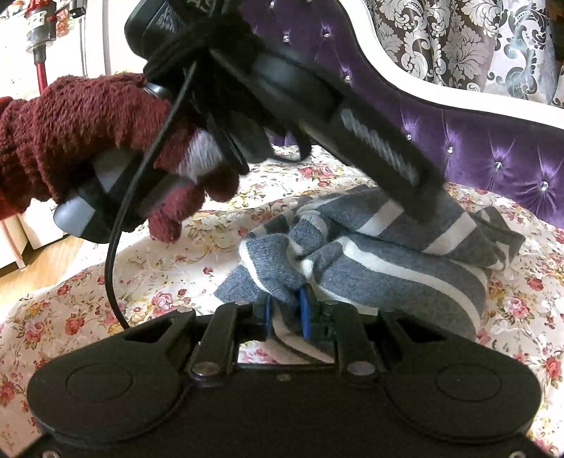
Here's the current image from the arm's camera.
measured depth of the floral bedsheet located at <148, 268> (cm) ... 20.3
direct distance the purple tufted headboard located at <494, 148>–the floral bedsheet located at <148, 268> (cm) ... 50.2
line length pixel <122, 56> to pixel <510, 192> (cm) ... 97.5
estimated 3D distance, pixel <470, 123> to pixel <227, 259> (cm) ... 43.9
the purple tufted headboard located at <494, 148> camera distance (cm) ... 31.6
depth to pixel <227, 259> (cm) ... 21.8
